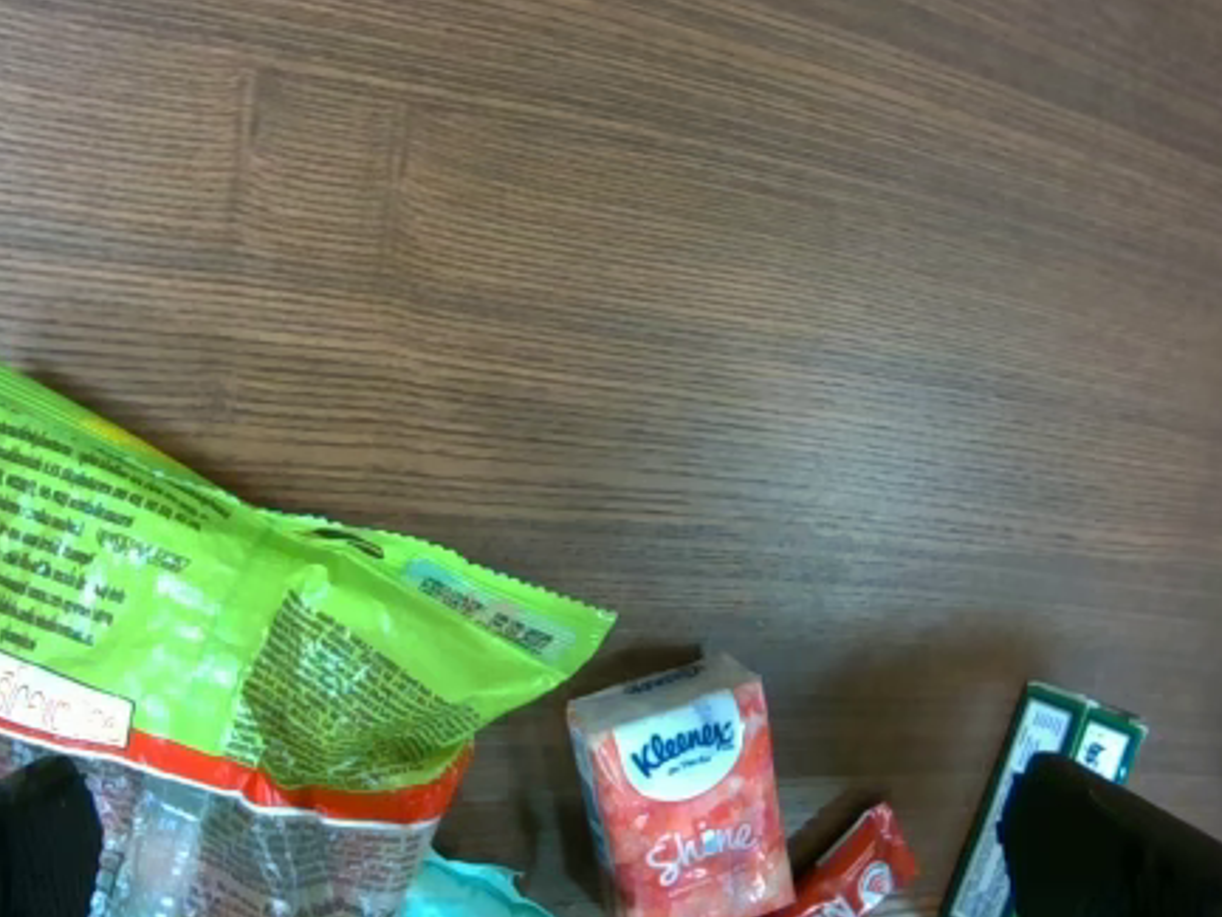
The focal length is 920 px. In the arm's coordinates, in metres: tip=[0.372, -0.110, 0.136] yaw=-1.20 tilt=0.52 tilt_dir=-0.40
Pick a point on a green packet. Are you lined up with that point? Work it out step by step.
Green packet: at (275, 653)
Going straight down, the gripper lands at: (364, 594)
Offset right in the image ≈ -0.019 m
Offset up in the image ≈ -0.010 m
Image right, in the arm's axes = (cos(yaw), sin(yaw)) = (cos(-1.20), sin(-1.20)) = (0.362, -0.932)
Image up, in the arm's axes = (-sin(yaw), cos(yaw)) = (0.932, 0.362)
Move = offset right × image right + offset up × image up = -0.019 × (0.362, -0.932) + (-0.010) × (0.932, 0.362) = (-0.016, 0.014) m
Goal = tip + move = (0.372, -0.110) + (-0.016, 0.014) = (0.356, -0.096) m
Distance to move = √((-0.016)² + 0.014²) = 0.021 m
Lined up (within 0.02 m)? 0.021 ≥ 0.02, so no
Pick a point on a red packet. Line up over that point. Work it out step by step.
Red packet: at (864, 870)
Going straight down, the gripper lands at: (364, 594)
Offset right in the image ≈ 0.166 m
Offset up in the image ≈ -0.111 m
Image right, in the arm's axes = (cos(yaw), sin(yaw)) = (cos(-1.20), sin(-1.20)) = (0.362, -0.932)
Image up, in the arm's axes = (-sin(yaw), cos(yaw)) = (0.932, 0.362)
Move = offset right × image right + offset up × image up = 0.166 × (0.362, -0.932) + (-0.111) × (0.932, 0.362) = (-0.043, -0.195) m
Goal = tip + move = (0.372, -0.110) + (-0.043, -0.195) = (0.329, -0.305) m
Distance to move = √((-0.043)² + (-0.195)²) = 0.200 m
Lined up before the move (within 0.02 m)? 0.200 ≥ 0.02, so no
